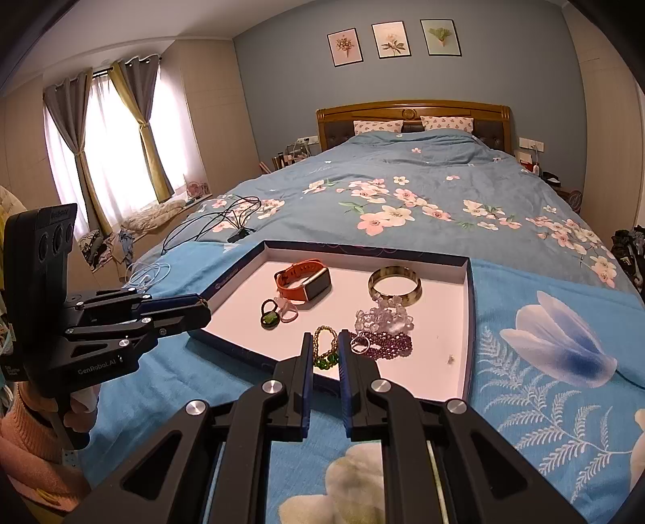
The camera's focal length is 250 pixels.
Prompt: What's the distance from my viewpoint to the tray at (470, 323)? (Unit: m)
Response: It's about 0.192 meters away.

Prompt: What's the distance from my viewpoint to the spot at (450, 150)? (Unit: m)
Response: It's about 1.326 meters away.

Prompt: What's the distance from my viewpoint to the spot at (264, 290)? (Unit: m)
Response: It's about 0.322 meters away.

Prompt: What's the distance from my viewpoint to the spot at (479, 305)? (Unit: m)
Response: It's about 0.229 meters away.

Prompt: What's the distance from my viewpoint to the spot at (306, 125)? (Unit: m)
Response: It's about 2.252 meters away.

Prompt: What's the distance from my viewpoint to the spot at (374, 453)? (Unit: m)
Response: It's about 0.140 meters away.

